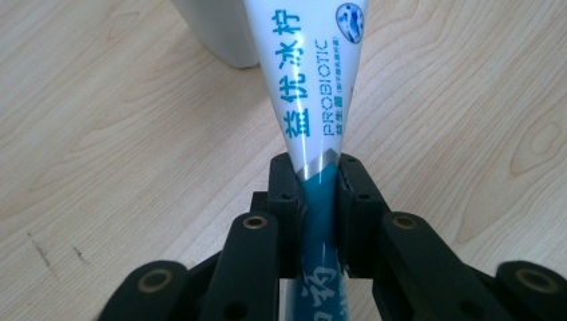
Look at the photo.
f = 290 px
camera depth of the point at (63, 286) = 0.196 m.
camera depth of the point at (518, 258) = 0.174 m.
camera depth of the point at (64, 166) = 0.212 m.
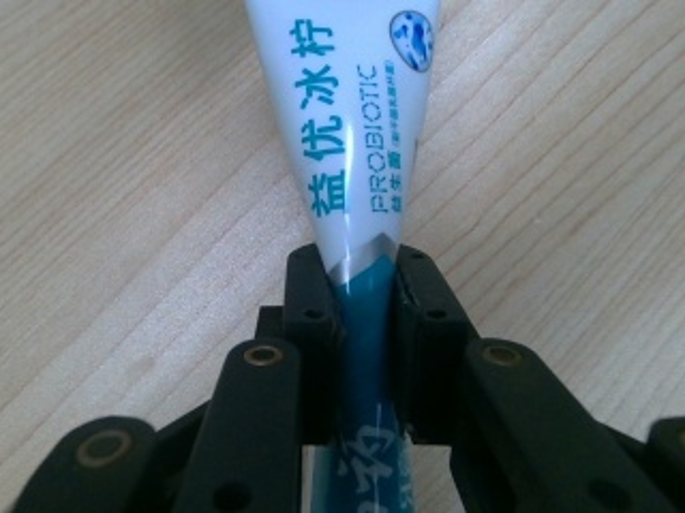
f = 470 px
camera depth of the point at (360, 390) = 0.086 m.
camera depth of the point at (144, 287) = 0.129 m.
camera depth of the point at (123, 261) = 0.129 m.
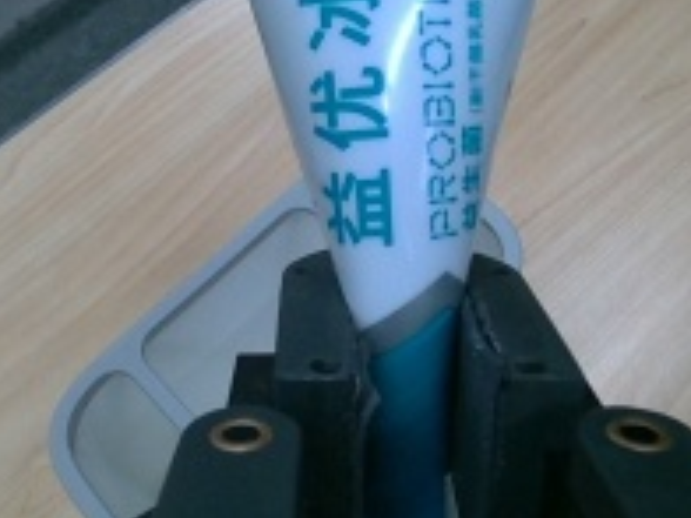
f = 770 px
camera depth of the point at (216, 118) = 0.422 m.
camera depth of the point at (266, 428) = 0.072 m.
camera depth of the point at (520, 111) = 0.400 m.
